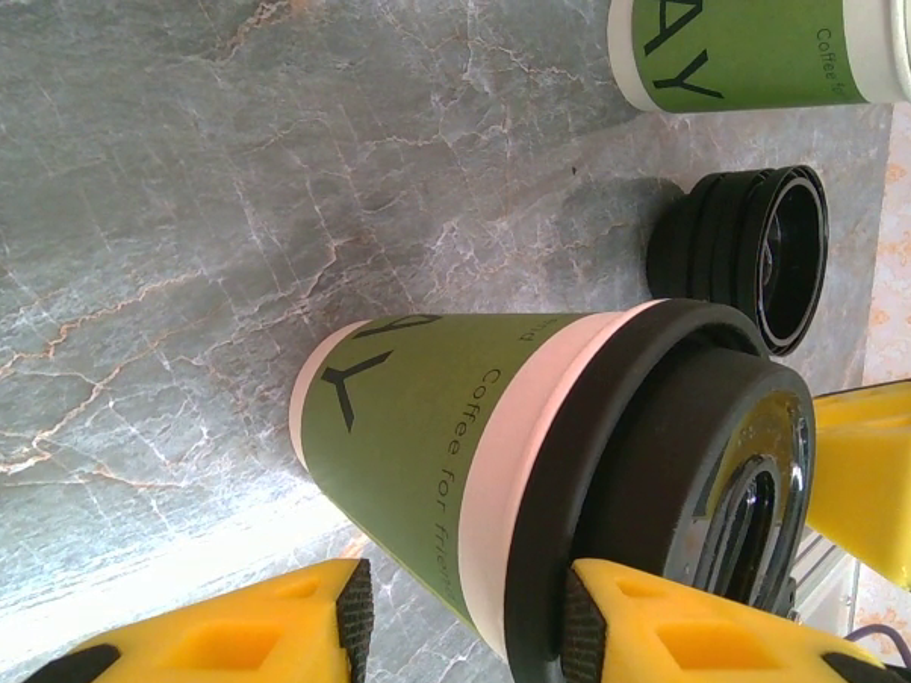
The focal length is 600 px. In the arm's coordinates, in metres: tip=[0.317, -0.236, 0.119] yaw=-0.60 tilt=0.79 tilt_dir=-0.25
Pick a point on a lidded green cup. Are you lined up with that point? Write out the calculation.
Lidded green cup: at (421, 441)
Going straight down, the gripper lands at: (214, 435)
Gap right in the picture ≈ 0.015 m
Gap up in the picture ≈ 0.014 m
Picture right, in the arm's axes = (cos(yaw), sin(yaw)) = (cos(-0.60), sin(-0.60)) = (0.825, -0.565)
Picture up, in the arm's axes = (-sin(yaw), cos(yaw)) = (0.565, 0.825)
Move = gap right * picture right + gap up * picture up = 0.015 * (0.825, -0.565) + 0.014 * (0.565, 0.825) = (0.020, 0.003) m
Goal = tip + move = (0.317, -0.236) + (0.020, 0.003) = (0.337, -0.233) m
Length of the move = sqrt(0.020^2 + 0.003^2) = 0.02022 m
Lined up (within 0.02 m)? 0.02022 >= 0.02, so no
